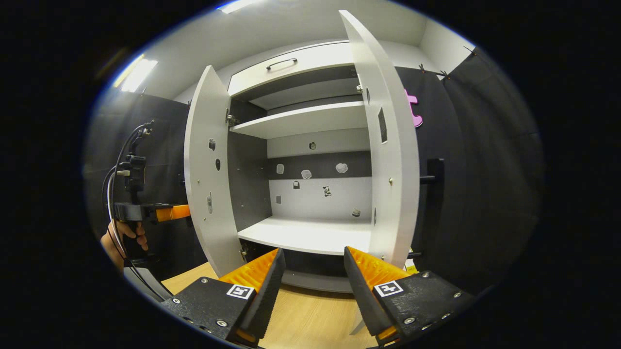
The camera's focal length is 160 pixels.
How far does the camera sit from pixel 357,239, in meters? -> 0.484 m
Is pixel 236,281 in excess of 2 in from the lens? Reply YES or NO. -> YES
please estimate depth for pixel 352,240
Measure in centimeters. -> 48.3 cm
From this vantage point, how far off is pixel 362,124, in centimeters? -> 52.0 cm
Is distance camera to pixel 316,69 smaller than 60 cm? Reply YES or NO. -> YES
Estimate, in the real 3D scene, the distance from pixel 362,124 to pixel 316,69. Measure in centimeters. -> 28.0 cm
